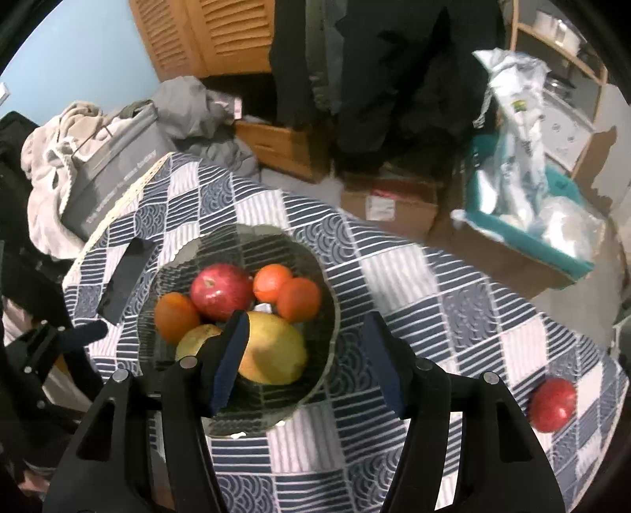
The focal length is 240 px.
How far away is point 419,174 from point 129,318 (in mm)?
787

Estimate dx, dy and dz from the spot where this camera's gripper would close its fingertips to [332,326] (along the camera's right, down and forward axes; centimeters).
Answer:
(2.3, 2.7, 8.0)

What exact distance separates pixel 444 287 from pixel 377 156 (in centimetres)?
57.9

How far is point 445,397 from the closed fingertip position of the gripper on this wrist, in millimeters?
86

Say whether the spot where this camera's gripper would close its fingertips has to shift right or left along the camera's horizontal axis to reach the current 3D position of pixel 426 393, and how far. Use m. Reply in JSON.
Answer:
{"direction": "right", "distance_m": 0.035}

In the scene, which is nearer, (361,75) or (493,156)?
(361,75)

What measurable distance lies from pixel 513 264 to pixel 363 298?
357mm

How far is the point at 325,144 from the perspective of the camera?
74.8 cm

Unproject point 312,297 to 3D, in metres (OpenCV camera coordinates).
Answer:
(0.007, 0.041, 0.230)

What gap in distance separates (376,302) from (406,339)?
0.05m

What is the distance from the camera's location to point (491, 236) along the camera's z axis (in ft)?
1.08

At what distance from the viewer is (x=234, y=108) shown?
759 millimetres

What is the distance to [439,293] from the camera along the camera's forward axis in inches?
9.41

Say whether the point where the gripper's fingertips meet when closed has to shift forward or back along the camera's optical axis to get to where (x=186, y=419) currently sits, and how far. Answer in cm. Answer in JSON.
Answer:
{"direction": "back", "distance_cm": 8.0}

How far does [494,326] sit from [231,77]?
3.376 feet

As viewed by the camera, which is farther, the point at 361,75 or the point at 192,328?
the point at 361,75

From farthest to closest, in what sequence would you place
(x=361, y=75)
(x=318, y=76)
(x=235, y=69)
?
(x=235, y=69) > (x=318, y=76) > (x=361, y=75)

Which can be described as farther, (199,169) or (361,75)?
(199,169)

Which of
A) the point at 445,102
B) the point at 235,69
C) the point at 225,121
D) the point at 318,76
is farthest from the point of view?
the point at 225,121

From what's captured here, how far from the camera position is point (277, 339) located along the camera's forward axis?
0.680 feet

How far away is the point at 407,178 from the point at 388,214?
14.5 cm

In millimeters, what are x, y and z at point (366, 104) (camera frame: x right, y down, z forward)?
(111, -273, 372)

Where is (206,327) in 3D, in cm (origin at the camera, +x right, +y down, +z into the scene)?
(-9.7, 7.1, 21.8)

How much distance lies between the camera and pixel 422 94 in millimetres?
379

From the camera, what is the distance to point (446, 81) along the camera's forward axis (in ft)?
1.03

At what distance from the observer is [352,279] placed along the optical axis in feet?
0.89

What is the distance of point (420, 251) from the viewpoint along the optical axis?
0.860 ft
